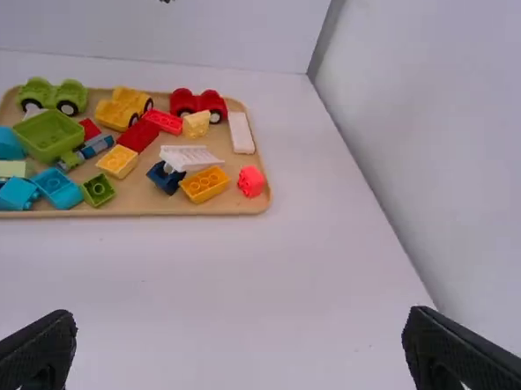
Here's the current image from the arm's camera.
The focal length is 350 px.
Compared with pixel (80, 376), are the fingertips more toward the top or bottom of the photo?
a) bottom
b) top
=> b)
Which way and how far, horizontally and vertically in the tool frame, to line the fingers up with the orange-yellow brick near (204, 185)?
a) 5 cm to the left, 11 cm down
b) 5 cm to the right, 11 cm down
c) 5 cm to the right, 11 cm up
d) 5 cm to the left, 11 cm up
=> a)
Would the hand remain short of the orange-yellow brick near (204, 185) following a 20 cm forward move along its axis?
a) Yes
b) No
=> a)
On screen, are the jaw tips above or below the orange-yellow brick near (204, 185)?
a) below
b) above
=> a)
